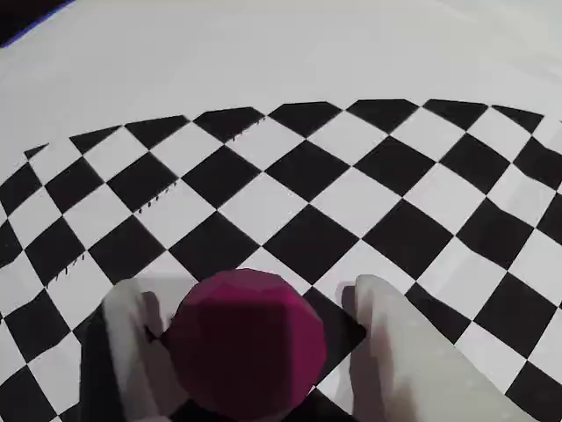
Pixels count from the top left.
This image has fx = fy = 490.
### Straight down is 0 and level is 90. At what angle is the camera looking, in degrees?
about 38 deg

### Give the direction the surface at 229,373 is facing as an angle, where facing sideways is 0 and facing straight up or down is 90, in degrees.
about 58 deg

